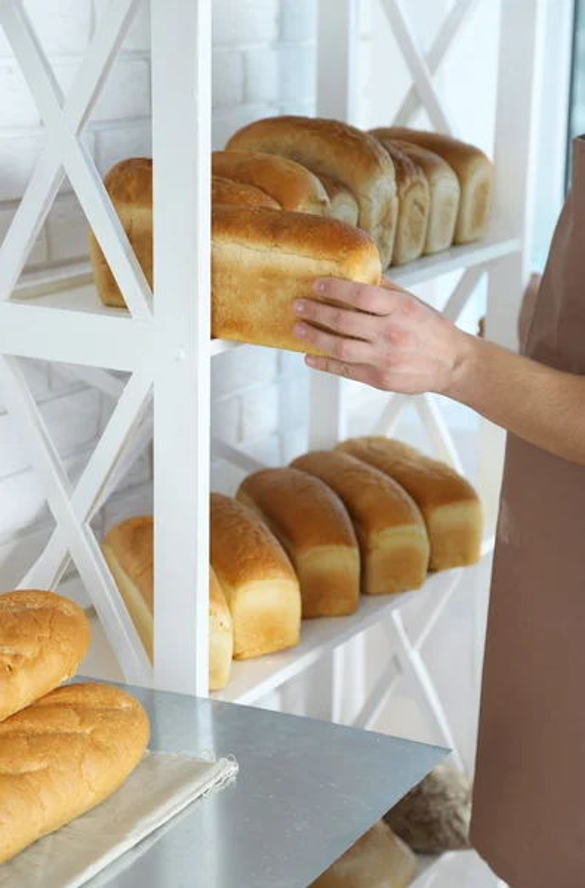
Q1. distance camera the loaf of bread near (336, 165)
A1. roughly 2.29 metres

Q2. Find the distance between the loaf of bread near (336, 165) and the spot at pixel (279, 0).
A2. roughly 0.48 metres

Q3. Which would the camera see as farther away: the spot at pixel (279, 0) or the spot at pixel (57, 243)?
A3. the spot at pixel (279, 0)

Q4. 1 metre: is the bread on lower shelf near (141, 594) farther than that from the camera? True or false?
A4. true

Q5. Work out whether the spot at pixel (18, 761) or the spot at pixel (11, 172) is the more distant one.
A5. the spot at pixel (11, 172)

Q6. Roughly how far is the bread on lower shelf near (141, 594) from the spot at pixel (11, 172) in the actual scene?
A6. roughly 0.47 metres

